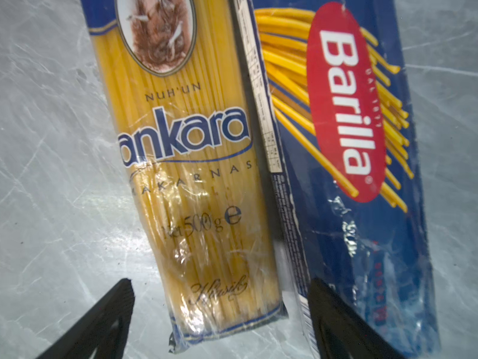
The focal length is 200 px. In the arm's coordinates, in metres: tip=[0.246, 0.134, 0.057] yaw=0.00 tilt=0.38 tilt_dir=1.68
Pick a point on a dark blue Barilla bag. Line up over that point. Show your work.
Dark blue Barilla bag: at (347, 156)
Spot straight below the gripper: (226, 271)
Offset right in the image ≈ 0.055 m
Offset up in the image ≈ 0.059 m
Image right, in the arm's axes = (cos(yaw), sin(yaw)) = (cos(0.00), sin(0.00)) = (1.000, 0.000)
Image up, in the arm's axes = (-sin(yaw), cos(yaw)) = (0.000, 1.000)
Move = offset right × image right + offset up × image up = 0.055 × (1.000, 0.000) + 0.059 × (0.000, 1.000) = (0.055, 0.059) m
Target = tip + move = (0.246, 0.134) + (0.055, 0.059) = (0.301, 0.193) m
Length of the move = √(0.055² + 0.059²) = 0.081 m
Lined up to begin with (within 0.02 m)? 0.081 ≥ 0.02, so no
